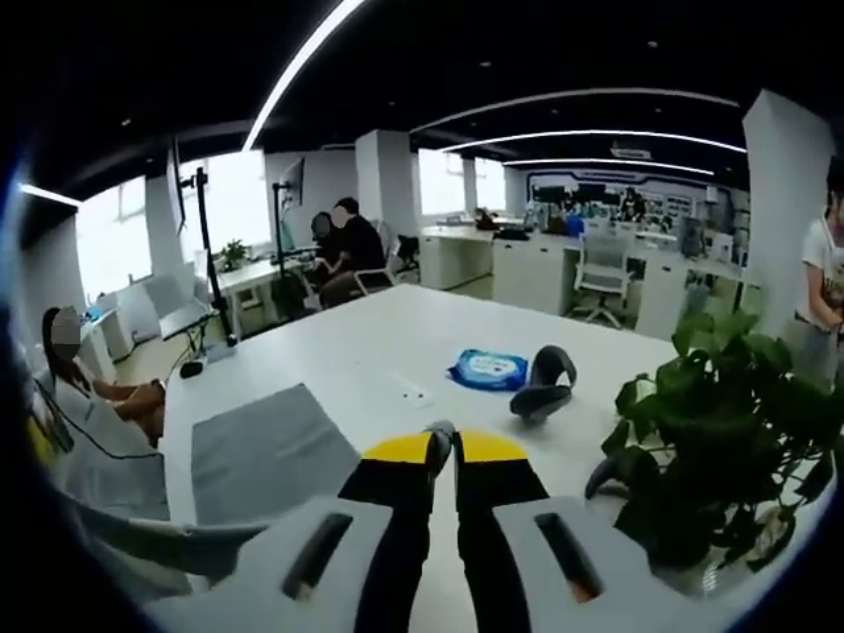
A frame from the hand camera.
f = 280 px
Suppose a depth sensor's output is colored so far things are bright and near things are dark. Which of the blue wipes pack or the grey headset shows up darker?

the grey headset

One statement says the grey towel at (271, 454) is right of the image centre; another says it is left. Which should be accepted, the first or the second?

the second

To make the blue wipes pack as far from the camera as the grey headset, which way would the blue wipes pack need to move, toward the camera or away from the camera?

toward the camera

